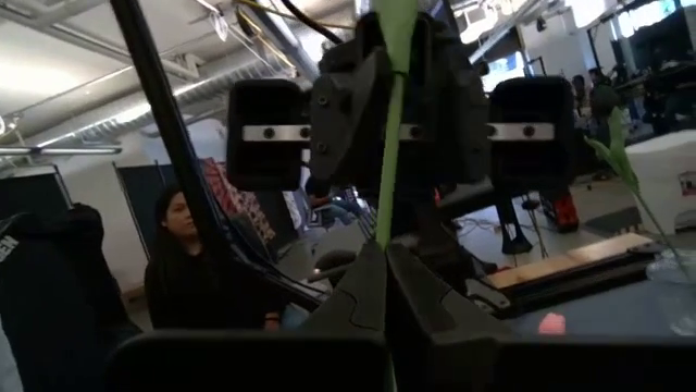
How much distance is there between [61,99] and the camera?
3.83m

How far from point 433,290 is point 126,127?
17.504 ft

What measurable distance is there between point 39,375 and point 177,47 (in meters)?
3.19

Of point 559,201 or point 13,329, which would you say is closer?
point 13,329

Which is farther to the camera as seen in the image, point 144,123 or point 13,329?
point 144,123

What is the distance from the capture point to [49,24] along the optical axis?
2505 mm

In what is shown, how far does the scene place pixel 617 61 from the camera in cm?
420.1

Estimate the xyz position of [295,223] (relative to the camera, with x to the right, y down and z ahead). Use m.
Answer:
(-0.729, 0.350, 4.662)

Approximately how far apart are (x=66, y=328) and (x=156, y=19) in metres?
2.74

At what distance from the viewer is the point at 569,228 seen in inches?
122.63

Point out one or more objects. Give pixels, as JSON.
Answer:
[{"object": "green stem", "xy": [386, 231]}]

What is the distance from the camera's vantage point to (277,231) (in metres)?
4.51

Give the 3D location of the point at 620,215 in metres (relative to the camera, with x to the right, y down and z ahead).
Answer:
(2.312, 0.154, 2.996)

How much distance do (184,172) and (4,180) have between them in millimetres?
2182

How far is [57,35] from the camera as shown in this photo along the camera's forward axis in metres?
2.73

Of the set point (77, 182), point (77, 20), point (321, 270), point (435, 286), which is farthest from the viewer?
point (77, 182)

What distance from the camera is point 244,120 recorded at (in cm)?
19.8

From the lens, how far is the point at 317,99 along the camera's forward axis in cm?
17.4
